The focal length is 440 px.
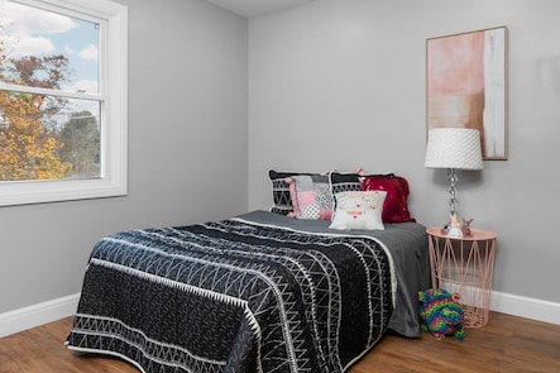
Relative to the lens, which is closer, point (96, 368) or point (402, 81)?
point (96, 368)

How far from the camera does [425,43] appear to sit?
330 cm

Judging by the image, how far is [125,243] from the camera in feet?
8.13

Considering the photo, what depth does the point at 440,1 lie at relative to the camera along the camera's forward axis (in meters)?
3.21

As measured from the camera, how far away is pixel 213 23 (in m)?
3.99

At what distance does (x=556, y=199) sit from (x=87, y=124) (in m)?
3.30

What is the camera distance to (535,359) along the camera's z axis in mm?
2414

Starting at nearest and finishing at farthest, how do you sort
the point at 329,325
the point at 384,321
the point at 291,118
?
the point at 329,325
the point at 384,321
the point at 291,118

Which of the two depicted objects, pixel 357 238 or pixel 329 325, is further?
pixel 357 238

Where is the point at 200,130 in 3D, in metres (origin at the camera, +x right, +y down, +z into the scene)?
(-0.72, -0.51, 3.94)

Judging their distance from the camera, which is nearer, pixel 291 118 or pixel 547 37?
pixel 547 37

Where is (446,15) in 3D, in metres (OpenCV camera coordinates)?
(1.24, -1.28, 3.19)

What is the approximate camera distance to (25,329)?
284 cm

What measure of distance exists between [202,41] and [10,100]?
66.4 inches

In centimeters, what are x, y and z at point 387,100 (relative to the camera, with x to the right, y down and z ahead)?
(87, -70, 352)

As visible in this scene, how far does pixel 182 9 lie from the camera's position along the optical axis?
368cm

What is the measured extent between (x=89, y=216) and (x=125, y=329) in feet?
3.68

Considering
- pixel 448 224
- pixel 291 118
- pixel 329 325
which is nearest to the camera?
pixel 329 325

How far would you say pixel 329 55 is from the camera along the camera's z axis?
150 inches

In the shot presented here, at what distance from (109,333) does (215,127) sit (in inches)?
85.6

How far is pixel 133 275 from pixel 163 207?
1.41 m

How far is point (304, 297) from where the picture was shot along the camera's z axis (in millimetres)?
1992

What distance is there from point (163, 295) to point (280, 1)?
2.87 meters
